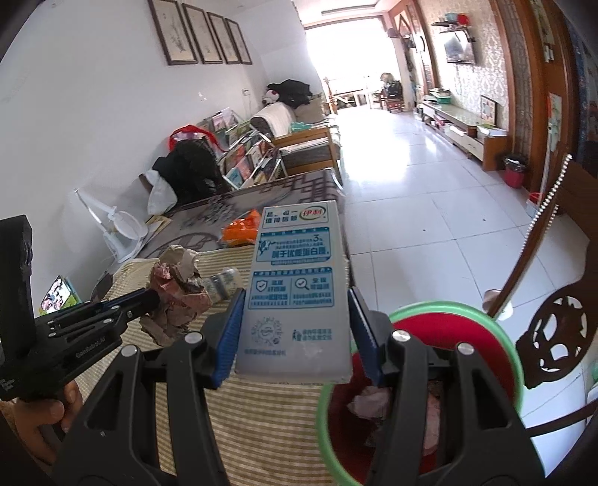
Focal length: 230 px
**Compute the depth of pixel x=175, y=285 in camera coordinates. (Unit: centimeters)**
Close to 16.8cm.

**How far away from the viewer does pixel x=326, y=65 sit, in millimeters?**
Looks like 3902mm.

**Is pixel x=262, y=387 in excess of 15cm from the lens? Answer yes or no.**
Yes.

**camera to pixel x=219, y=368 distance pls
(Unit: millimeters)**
I'd say 67mm.

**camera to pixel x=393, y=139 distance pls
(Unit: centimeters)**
The camera is 279.8cm from pixel x=393, y=139.

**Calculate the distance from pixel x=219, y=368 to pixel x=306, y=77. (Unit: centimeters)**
The distance is about 392.2cm.

